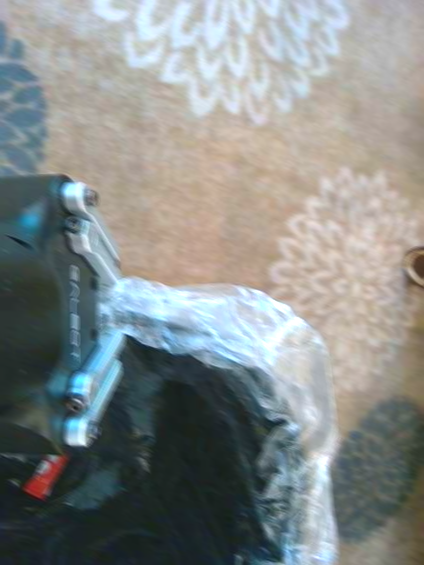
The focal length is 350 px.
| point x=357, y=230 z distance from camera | 66.1 centimeters. |
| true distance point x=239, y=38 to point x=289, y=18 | 9.9 centimeters. |
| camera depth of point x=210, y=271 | 52.4 centimeters. |
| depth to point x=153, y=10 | 42.4 centimeters. |
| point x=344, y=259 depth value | 65.7 centimeters. |
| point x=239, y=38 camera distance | 48.3 centimeters. |
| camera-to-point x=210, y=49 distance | 46.5 centimeters. |
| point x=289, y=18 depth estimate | 51.4 centimeters. |
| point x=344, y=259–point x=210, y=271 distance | 29.0 centimeters. |
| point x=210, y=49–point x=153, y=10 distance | 8.3 centimeters. |
